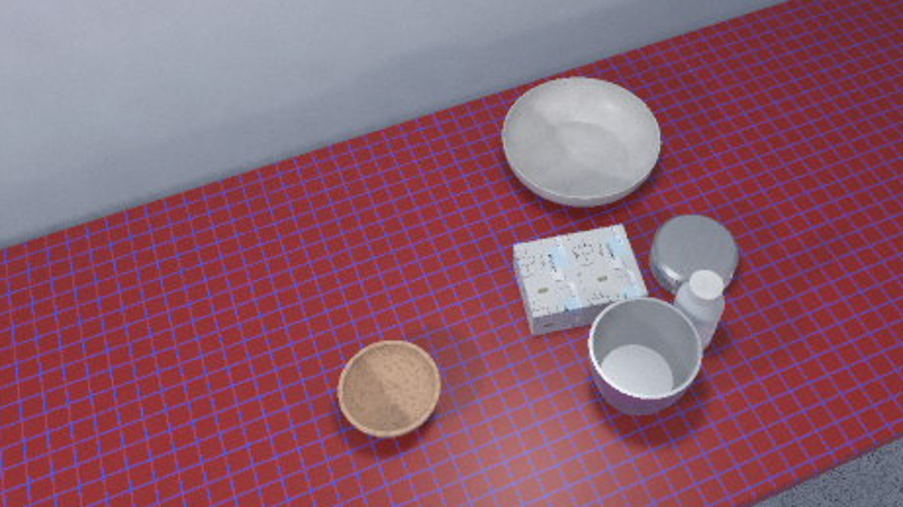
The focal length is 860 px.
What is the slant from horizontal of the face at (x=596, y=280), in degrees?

0 deg

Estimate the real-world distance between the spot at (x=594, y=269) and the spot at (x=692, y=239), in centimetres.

10.7 cm

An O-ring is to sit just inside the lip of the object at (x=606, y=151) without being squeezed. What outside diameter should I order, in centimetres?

16.6 cm

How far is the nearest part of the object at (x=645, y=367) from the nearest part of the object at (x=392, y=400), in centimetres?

13.5 cm

